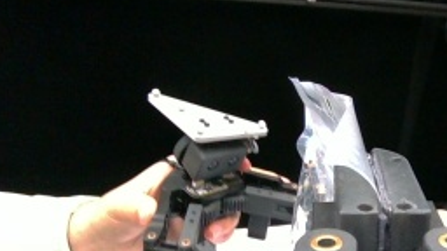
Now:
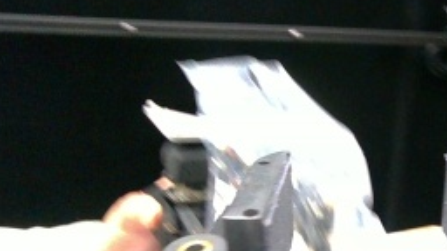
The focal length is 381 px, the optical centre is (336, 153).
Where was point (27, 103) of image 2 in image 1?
[37, 60]
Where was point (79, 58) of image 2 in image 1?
[88, 15]
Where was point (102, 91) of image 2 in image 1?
[111, 50]
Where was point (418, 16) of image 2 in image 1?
out of view
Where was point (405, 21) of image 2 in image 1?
out of view
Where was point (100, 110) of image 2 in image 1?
[110, 70]
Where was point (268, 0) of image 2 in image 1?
out of view
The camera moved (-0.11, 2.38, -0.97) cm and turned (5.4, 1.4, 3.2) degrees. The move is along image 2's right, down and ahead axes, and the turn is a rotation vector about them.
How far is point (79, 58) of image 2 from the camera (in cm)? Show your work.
In image 1: (88, 15)
Lens distortion: small
Corrected for the turn = (88, 15) rotated by (-5.4, -1.4, -3.2) degrees = (75, 66)
Disparity in y = 66 - 58 = 8 px, too small to triangulate
Depth ≈ 104.0 cm
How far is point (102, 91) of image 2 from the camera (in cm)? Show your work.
In image 1: (111, 50)
Lens distortion: small
Corrected for the turn = (111, 50) rotated by (-5.4, -1.4, -3.2) degrees = (98, 99)
Disparity in y = 99 - 91 = 8 px, too small to triangulate
Depth ≈ 108.4 cm
